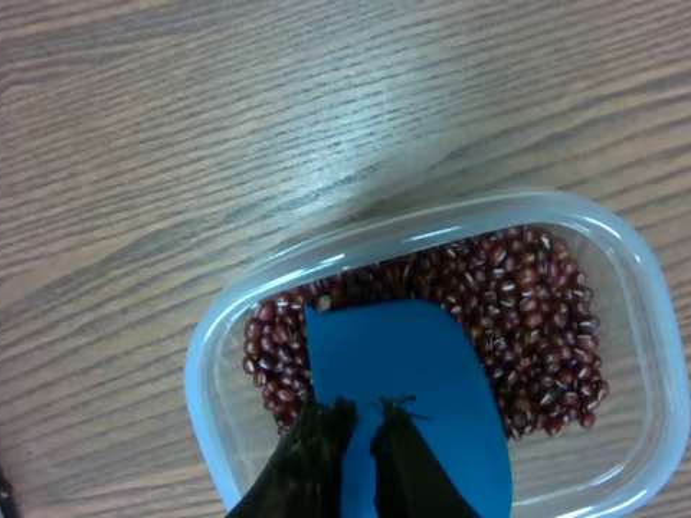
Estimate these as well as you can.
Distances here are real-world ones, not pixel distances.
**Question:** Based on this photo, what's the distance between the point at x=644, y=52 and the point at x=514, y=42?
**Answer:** 5.6 centimetres

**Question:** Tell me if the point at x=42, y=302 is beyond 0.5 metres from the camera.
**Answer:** no

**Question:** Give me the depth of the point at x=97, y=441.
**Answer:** 24.4 centimetres

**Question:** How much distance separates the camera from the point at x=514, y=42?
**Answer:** 19.7 centimetres

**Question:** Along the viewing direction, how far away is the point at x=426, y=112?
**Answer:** 20.5 centimetres

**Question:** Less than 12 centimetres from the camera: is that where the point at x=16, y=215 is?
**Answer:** no

